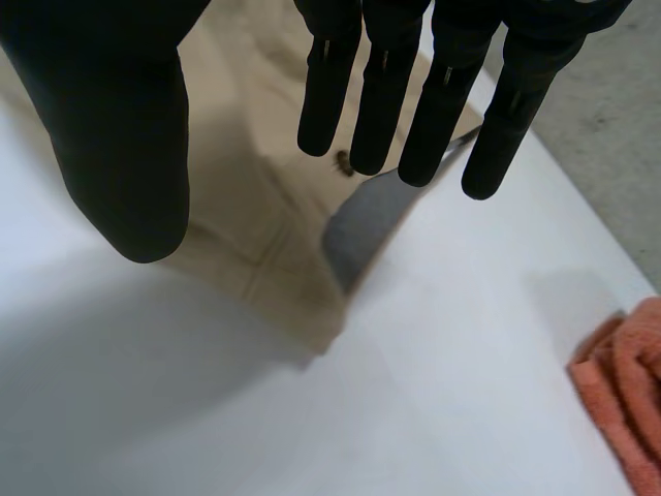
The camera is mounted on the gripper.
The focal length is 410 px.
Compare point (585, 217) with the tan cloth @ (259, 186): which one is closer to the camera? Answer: I'd say the tan cloth @ (259, 186).
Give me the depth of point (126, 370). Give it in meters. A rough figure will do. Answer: Looks like 0.15 meters.
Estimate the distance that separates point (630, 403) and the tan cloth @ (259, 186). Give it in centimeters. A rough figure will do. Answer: Approximately 29 centimeters.
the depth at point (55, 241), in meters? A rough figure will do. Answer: 0.16 meters or so.
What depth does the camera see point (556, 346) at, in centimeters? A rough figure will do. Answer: Depth: 33 centimeters.
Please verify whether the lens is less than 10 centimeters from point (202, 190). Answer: nope
